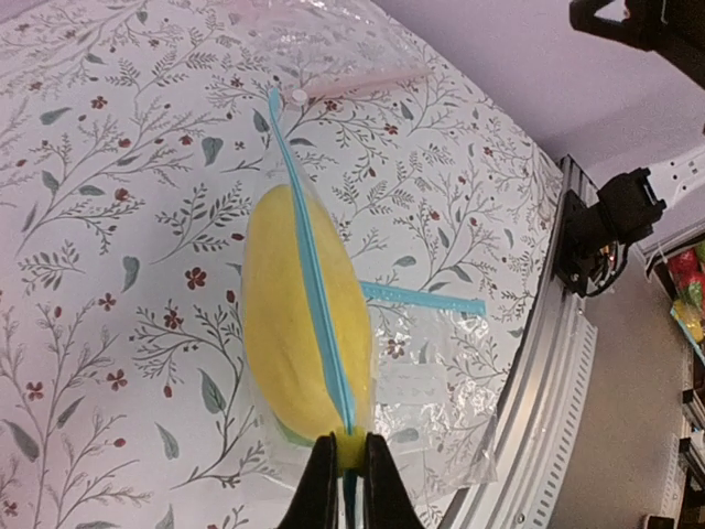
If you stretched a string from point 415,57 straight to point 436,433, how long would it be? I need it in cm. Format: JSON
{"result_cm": 51.4}
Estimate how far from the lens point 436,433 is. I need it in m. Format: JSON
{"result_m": 0.286}
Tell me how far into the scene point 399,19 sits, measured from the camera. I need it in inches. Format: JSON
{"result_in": 23.8}
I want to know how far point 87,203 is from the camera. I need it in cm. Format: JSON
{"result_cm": 24.2}
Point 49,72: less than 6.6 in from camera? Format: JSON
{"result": false}
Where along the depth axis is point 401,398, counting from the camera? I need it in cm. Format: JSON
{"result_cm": 28.7}
